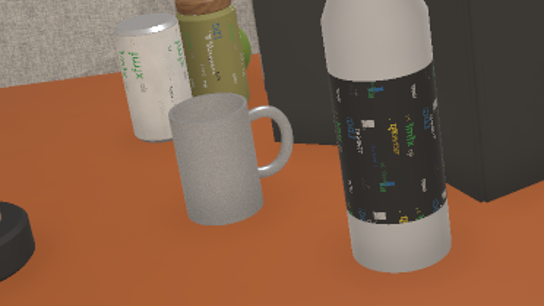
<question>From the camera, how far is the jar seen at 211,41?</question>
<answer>1.041 m</answer>
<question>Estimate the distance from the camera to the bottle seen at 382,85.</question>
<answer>0.675 m</answer>
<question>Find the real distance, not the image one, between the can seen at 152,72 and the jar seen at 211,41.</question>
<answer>0.077 m</answer>
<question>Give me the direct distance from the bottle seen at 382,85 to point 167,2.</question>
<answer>0.924 m</answer>
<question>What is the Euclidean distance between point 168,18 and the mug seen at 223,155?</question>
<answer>0.243 m</answer>
